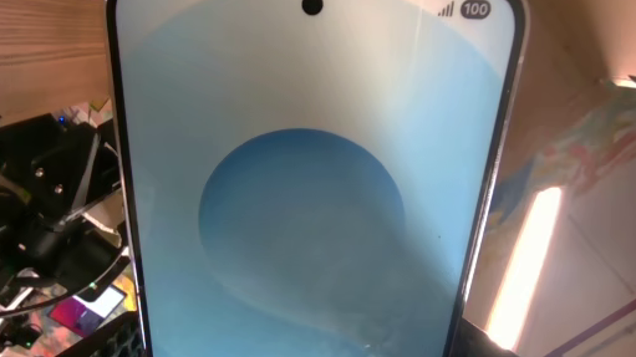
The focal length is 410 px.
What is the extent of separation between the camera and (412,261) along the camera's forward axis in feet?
0.267

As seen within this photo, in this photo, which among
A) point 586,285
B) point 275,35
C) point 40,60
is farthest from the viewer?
point 586,285

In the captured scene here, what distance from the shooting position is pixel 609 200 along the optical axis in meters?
1.680

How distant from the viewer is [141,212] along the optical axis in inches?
3.07

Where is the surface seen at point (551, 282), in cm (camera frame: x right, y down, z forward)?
(98.5, 44.2, 171.3)

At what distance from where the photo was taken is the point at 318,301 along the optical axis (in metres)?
0.084

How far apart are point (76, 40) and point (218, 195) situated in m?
0.653

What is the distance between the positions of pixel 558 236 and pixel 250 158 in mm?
1977

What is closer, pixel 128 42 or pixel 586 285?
pixel 128 42

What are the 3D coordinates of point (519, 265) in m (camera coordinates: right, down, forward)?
(0.811, 0.353, 1.639)

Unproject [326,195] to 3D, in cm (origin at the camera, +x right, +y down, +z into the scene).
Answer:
(0.2, 0.3, 7.7)

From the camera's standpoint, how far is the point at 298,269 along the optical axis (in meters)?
0.082

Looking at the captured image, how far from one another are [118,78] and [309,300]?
5.6cm

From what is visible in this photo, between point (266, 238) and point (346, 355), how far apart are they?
0.109 ft

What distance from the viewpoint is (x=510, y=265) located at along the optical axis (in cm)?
165.8

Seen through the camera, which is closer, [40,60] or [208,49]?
[208,49]

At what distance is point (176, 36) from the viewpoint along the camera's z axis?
6.8 centimetres

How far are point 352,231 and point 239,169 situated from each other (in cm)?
2.5

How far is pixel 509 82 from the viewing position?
7.1 centimetres

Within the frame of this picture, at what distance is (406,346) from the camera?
0.088 meters

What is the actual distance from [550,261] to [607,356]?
1.284ft

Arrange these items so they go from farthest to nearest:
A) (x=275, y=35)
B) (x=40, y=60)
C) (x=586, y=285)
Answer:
1. (x=586, y=285)
2. (x=40, y=60)
3. (x=275, y=35)

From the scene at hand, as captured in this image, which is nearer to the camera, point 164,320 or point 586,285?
point 164,320
